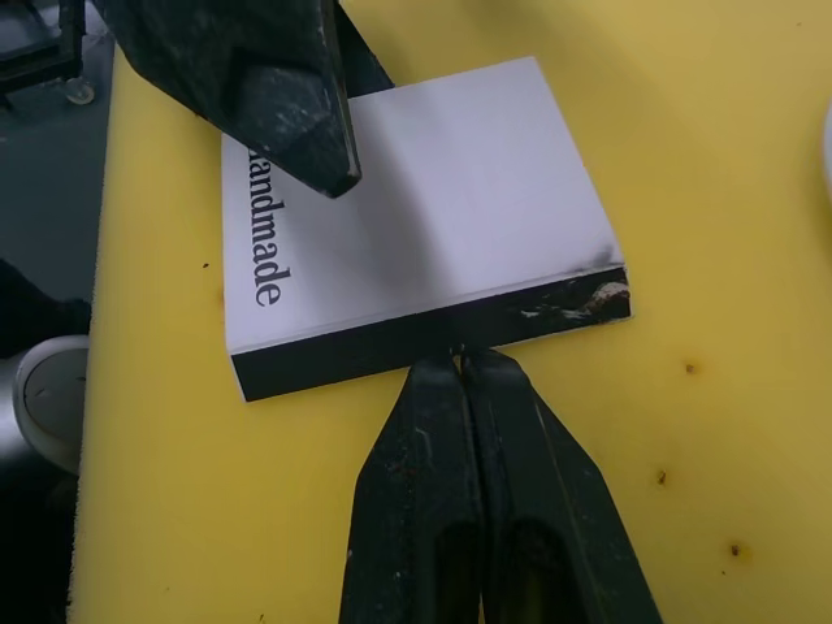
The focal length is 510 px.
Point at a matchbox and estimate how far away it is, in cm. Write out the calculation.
Pixel: (416, 260)
Opposite edges: (224, 265), (591, 184)
Size in the image = sqrt((591 - 224)^2 + (265 - 184)^2) = 376 px
True size: about 8.4 cm
Depth = focal length * true size / size in the image = 510 * 8.4 / 376 = 11.4 cm
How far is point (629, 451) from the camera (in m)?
0.097
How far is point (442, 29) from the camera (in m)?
0.168
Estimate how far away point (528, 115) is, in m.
0.123
